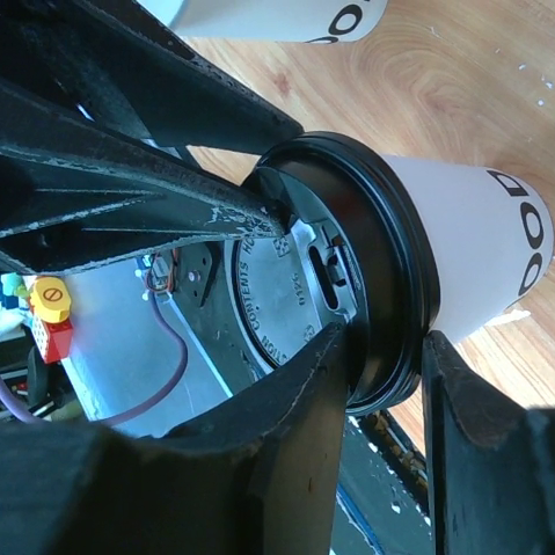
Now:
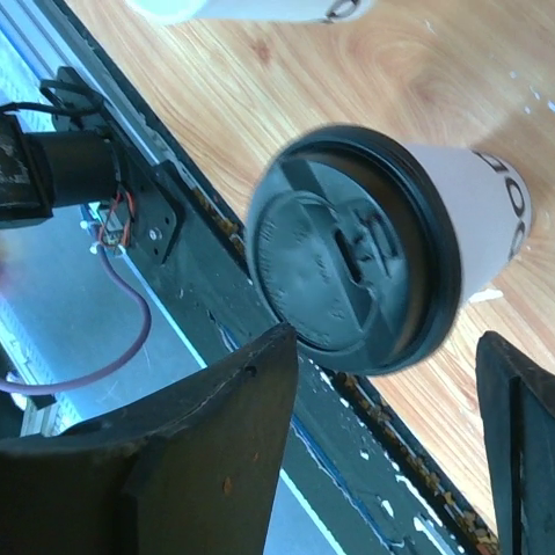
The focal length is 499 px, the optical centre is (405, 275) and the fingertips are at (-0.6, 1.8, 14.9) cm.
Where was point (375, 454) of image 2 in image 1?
[407, 508]
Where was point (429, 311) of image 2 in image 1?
[402, 331]
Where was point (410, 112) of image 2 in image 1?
[421, 123]
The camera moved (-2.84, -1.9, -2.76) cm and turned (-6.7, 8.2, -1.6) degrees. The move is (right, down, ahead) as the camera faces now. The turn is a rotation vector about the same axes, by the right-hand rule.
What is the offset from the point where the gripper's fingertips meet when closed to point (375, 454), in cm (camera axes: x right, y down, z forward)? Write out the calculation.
In image 1: (407, 508)
Lens distortion: small
Without the rotation = (407, 508) rotated by (6.7, -8.2, 1.6) degrees = (331, 441)
Shift in x = 331 - 375 = -44 px
Pixels from centre = 331 - 405 = -74 px
Depth = (focal length * move right - pixels from centre * move ahead) / shift = (499 * (-2.84) - (-74) * (-2.76)) / (-44) = (-1417.16 - 204.24) / (-44) = -1621.4 / (-44) = 36.9 cm
Right of the camera = (x - centre x) * depth / focal length = (375 - 405) * 36.9 / 499 = -2.2 cm
Down from the camera = (y - centre y) * depth / focal length = (454 - 275) * 36.9 / 499 = 13.2 cm
Offset = (right, down, depth) - fingertips = (-2.2, 13.2, 36.9) - (-0.6, 1.8, 14.9) = (-1.6, 11.4, 22.0) cm
Between the fingers? no
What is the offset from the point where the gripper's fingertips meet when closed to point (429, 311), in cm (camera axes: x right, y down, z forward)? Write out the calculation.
In image 1: (402, 331)
Lens distortion: small
Without the rotation = (402, 331) rotated by (6.7, -8.2, 1.6) degrees = (329, 272)
Shift in x = 329 - 429 = -100 px
Pixels from centre = 329 - 405 = -76 px
Depth = (focal length * move right - pixels from centre * move ahead) / shift = (499 * (-2.84) - (-76) * (-2.76)) / (-100) = (-1417.16 - 209.76) / (-100) = -1626.92 / (-100) = 16.3 cm
Right of the camera = (x - centre x) * depth / focal length = (429 - 405) * 16.3 / 499 = 0.8 cm
Down from the camera = (y - centre y) * depth / focal length = (311 - 275) * 16.3 / 499 = 1.2 cm
Offset = (right, down, depth) - fingertips = (0.8, 1.2, 16.3) - (-0.6, 1.8, 14.9) = (1.4, -0.6, 1.4) cm
Between the fingers? maybe
